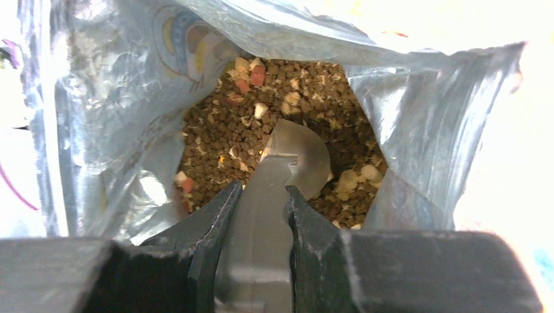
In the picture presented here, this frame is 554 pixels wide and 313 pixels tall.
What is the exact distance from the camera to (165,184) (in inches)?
8.94

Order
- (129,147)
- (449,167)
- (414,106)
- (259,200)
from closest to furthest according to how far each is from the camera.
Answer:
(449,167) < (414,106) < (259,200) < (129,147)

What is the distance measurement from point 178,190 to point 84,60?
164 mm

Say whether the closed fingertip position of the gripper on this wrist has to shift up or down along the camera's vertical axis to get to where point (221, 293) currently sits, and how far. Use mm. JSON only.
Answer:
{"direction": "down", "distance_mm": 22}

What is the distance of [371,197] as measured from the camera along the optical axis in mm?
222

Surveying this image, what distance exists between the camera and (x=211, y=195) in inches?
5.06

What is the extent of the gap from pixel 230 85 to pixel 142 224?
0.14m

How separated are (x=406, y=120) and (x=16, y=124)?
0.45 meters

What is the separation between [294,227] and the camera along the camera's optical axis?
3.83 inches

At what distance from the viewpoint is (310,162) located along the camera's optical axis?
18.3cm

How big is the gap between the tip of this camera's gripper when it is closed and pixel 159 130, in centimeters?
9.6

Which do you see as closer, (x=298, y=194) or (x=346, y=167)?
(x=298, y=194)

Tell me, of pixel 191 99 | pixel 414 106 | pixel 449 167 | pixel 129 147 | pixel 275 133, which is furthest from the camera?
pixel 191 99

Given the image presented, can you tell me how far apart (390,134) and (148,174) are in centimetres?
16.5

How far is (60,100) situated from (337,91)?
19.9 centimetres

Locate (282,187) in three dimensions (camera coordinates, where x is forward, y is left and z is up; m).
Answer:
(0.136, -0.004, -0.016)

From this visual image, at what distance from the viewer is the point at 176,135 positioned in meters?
0.25

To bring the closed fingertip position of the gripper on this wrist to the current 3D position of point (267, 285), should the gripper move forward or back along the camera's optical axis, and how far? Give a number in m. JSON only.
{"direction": "back", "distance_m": 0.069}

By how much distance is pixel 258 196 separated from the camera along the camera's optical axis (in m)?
0.13

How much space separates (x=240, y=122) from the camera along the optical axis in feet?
0.84

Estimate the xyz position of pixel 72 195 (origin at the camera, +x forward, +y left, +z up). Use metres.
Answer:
(0.117, 0.085, -0.017)

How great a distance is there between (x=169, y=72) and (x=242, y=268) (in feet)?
0.38

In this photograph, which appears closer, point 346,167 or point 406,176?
point 406,176

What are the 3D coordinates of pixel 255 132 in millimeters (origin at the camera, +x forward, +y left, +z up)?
(255, 17, 20)

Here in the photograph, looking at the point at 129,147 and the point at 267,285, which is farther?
the point at 129,147

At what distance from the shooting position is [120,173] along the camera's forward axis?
0.14 meters

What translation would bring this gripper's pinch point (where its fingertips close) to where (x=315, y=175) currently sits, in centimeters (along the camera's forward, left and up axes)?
(3.3, -3.3, 0.4)
